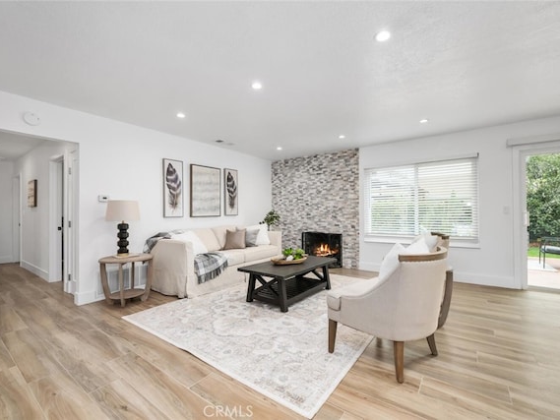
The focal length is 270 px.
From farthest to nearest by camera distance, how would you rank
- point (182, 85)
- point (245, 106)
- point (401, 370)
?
point (245, 106) > point (182, 85) > point (401, 370)

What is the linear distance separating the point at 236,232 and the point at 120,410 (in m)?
3.61

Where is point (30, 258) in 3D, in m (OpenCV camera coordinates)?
(-4.89, 0.94, 5.31)

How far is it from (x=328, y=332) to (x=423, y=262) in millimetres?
1117

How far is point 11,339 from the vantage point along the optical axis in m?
2.48

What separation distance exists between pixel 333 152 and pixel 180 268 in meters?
3.92

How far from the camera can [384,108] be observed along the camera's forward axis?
337 centimetres

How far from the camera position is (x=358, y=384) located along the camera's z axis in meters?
1.81

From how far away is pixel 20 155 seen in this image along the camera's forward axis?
574 cm

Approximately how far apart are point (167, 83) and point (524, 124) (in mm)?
4900

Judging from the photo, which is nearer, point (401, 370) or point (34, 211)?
point (401, 370)

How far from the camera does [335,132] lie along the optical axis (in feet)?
14.4

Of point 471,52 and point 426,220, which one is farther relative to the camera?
point 426,220

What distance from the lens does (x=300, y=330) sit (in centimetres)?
258

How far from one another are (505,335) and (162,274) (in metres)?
4.02

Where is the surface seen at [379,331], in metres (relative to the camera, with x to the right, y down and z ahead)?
(0.71, 0.87, 1.89)

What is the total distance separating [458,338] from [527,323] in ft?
3.26

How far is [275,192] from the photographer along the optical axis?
267 inches

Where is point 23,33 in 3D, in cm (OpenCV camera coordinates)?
(-186, -128, 197)

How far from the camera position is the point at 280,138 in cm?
472

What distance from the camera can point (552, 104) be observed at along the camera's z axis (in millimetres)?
3245

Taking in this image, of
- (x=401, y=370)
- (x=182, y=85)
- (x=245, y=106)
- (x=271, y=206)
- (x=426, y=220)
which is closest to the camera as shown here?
(x=401, y=370)

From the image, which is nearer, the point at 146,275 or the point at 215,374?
the point at 215,374
